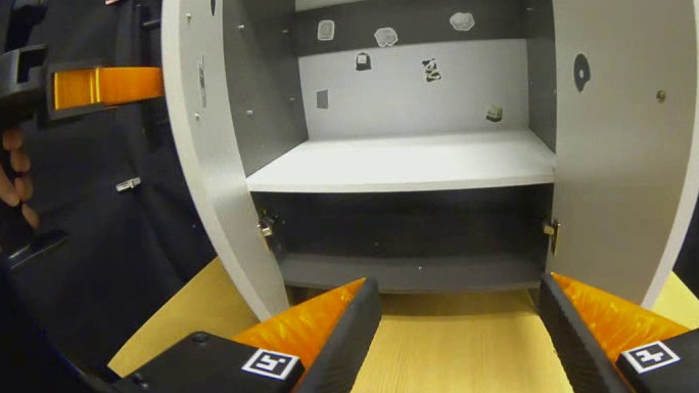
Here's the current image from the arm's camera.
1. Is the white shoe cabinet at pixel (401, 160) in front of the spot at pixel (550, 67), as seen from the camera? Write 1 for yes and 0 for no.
0
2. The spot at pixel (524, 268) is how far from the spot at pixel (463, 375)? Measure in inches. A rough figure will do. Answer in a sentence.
The distance from the spot at pixel (463, 375) to the spot at pixel (524, 268) is 9 in.
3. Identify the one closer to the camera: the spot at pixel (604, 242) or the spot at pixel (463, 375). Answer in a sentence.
Comparing the spot at pixel (604, 242) and the spot at pixel (463, 375), the smaller distance from the camera belongs to the spot at pixel (604, 242).
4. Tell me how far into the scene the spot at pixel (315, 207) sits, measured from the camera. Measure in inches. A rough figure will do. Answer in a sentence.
Looking through the camera, the spot at pixel (315, 207) is about 29 in away.
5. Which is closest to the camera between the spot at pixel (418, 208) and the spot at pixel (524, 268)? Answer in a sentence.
Of the spot at pixel (418, 208) and the spot at pixel (524, 268), the shallower in depth is the spot at pixel (524, 268).
